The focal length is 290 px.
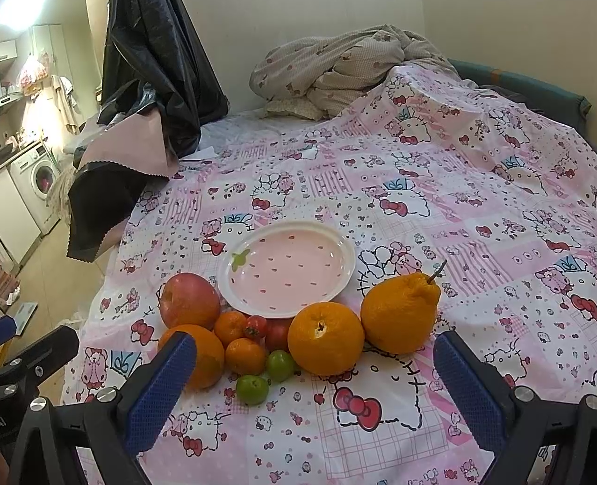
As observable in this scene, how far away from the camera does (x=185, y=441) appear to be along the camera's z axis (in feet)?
0.745

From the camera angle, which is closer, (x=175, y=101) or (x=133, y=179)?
(x=133, y=179)

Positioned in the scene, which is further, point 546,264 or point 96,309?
point 96,309

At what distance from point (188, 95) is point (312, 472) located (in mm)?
1001

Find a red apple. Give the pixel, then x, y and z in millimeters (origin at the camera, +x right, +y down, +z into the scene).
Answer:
[190, 299], at (-132, 68, 328)

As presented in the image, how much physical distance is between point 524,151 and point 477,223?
13.09 inches

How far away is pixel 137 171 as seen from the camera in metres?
0.581

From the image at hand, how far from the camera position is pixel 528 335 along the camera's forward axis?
0.241 meters

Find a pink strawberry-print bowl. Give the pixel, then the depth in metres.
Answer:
(287, 269), 0.440 metres

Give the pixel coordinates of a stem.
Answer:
(437, 272)

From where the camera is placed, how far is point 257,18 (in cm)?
127.9

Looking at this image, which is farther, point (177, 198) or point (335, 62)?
point (335, 62)

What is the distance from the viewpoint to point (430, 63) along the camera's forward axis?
876 millimetres

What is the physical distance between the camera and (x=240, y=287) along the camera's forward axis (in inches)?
16.25

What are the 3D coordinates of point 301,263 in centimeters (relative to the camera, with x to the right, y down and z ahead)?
(0.4, 3.2, 44.5)

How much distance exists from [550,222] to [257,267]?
0.544 metres

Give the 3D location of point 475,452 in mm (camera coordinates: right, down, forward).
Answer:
(157, 189, 170)

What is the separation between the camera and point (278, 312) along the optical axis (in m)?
0.347

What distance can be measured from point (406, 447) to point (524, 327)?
0.199 meters

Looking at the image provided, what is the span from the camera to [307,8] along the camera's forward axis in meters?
1.274
